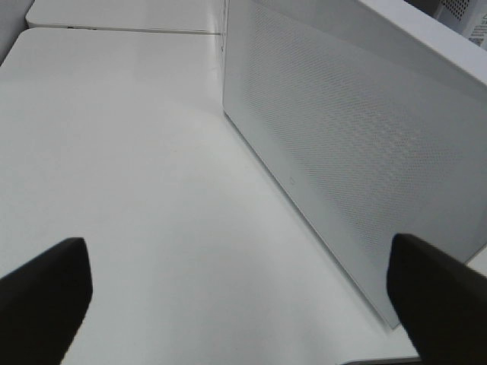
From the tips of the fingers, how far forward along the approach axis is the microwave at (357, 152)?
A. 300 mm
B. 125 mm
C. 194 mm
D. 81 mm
C.
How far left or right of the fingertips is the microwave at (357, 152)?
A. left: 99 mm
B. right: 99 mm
B.
